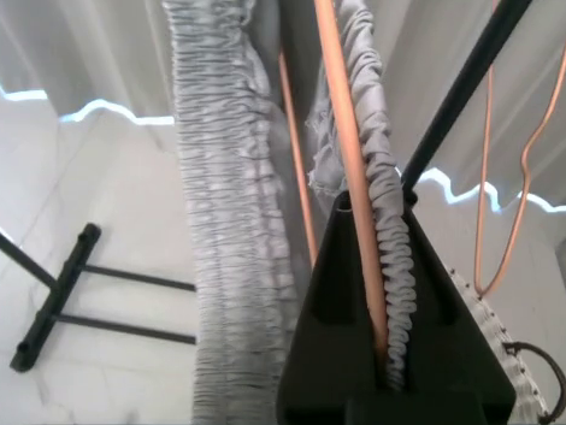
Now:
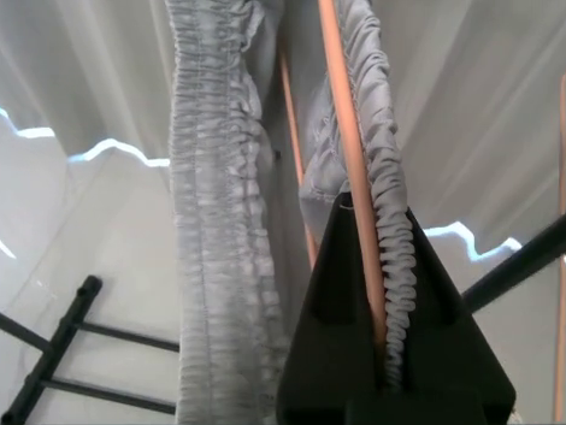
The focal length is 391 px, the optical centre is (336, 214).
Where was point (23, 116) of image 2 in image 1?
[12, 80]
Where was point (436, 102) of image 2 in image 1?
[407, 42]
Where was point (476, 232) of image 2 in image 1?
[451, 176]
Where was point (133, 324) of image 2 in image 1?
[133, 266]
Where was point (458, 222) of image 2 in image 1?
[435, 168]
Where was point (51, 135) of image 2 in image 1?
[41, 97]
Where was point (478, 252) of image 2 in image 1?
[454, 194]
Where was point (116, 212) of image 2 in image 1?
[110, 167]
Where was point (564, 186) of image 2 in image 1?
[527, 121]
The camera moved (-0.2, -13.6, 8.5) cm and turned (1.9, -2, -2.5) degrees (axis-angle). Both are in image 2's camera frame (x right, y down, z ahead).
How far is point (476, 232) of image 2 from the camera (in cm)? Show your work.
Same point in image 1: (451, 176)
Lens distortion: small
Corrected for the turn = (451, 176) rotated by (-1.9, 2, 2.5) degrees = (467, 194)
Parallax in y = 194 - 232 = -38 px
Pixels from centre = 194 - 214 = -20 px
Depth = (focal length × move down - pixels from centre × move ahead) / parallax = (391 × (-13.6) - (-20) × 8.5) / (-38) = (-5317.6 - (-170)) / (-38) = -5147.6 / (-38) = 135.5 cm
